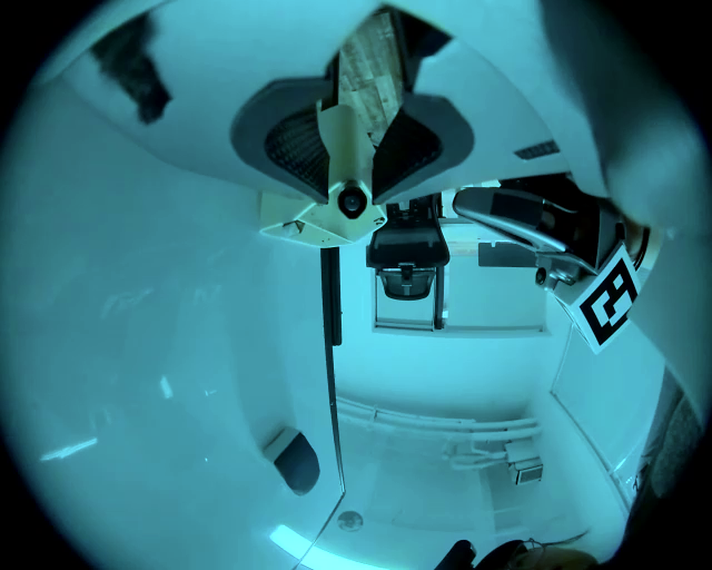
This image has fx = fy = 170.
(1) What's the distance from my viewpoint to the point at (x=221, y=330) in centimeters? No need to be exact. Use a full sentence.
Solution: The distance between the camera and the point at (x=221, y=330) comes out to 11 centimetres.
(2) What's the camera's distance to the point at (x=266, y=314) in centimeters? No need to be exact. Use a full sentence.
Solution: The distance between the camera and the point at (x=266, y=314) comes out to 16 centimetres.
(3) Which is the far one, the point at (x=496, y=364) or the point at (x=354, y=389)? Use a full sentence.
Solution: Between the point at (x=496, y=364) and the point at (x=354, y=389), the one lying at greater depth is the point at (x=354, y=389).
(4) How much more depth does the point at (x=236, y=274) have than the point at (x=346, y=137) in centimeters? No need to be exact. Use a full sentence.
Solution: The extra depth of the point at (x=236, y=274) over the point at (x=346, y=137) is 2 centimetres.
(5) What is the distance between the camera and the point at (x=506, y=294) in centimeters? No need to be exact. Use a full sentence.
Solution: From where the picture was taken, the point at (x=506, y=294) is about 150 centimetres away.
